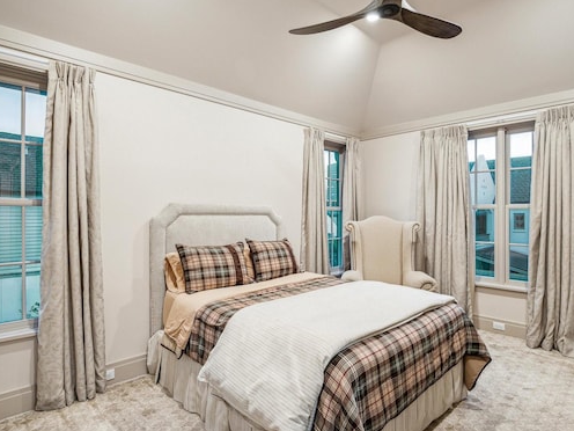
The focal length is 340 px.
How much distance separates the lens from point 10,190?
248 cm

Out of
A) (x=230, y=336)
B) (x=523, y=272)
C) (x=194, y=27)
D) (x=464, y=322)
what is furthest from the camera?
(x=523, y=272)

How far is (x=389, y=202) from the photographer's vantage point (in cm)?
478

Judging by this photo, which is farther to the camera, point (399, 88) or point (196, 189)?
point (399, 88)

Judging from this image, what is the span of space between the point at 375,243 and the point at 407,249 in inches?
15.5

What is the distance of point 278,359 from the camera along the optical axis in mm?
1696

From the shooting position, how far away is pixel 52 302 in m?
2.37

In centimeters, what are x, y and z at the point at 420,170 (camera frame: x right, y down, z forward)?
(171, -57, 431)

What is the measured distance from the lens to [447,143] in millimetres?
4098

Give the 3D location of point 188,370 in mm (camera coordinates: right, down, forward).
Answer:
(-687, 1081, 2391)

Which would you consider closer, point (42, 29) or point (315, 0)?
point (42, 29)

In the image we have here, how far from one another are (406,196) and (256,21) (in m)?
2.84

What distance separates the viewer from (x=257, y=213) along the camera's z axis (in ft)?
12.1

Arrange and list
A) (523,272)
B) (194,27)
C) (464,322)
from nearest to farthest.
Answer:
(464,322)
(194,27)
(523,272)

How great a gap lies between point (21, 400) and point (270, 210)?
8.28 feet

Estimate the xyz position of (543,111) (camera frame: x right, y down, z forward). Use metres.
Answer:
(2.63, -1.06, 3.41)

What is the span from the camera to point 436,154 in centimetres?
418

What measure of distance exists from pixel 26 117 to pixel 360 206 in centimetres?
383

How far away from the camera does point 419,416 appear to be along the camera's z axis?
6.47 feet

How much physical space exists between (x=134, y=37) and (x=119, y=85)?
1.26 feet

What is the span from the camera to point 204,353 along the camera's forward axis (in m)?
2.18

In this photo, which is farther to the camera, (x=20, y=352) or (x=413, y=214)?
(x=413, y=214)

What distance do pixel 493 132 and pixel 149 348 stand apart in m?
4.30
